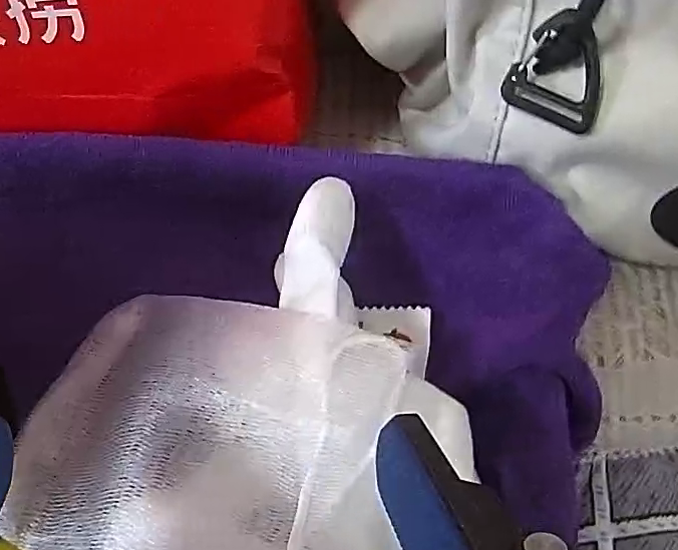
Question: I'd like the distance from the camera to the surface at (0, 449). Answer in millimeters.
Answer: 96 millimeters

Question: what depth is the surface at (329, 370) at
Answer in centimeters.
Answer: 15.2 centimeters

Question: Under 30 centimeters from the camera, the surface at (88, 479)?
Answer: yes

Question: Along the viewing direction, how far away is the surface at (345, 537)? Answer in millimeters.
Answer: 133 millimeters

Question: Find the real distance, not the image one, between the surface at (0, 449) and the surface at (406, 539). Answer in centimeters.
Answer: 7.4 centimeters

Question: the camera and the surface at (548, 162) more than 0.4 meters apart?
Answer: no

